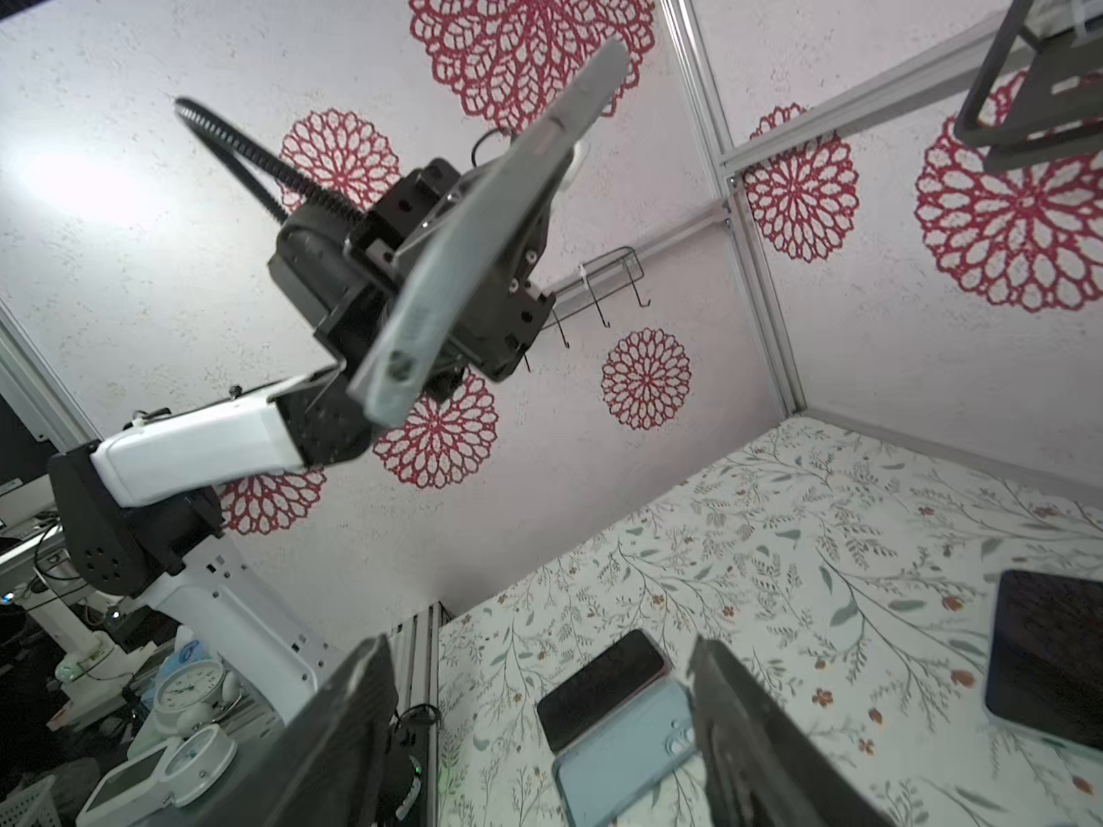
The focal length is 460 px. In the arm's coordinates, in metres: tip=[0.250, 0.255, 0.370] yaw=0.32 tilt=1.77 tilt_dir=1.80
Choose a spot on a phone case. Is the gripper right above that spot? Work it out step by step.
Phone case: pixel (613, 765)
Spot straight below the gripper: below the image
Offset right in the image ~ -0.076 m
Offset up in the image ~ 0.266 m
Image right, in the arm's axes = (cos(yaw), sin(yaw)) = (cos(0.32), sin(0.32)) = (0.949, 0.315)
Image up, in the arm's axes = (-sin(yaw), cos(yaw)) = (-0.315, 0.949)
Move = offset right * image right + offset up * image up = -0.076 * (0.949, 0.315) + 0.266 * (-0.315, 0.949) = (-0.156, 0.228) m
Target = tip + move = (0.250, 0.255) + (-0.156, 0.228) = (0.094, 0.483) m
Distance to move = sqrt((-0.156)**2 + 0.228**2) = 0.276 m
Lined up (within 0.02 m)? 0.276 >= 0.02, so no
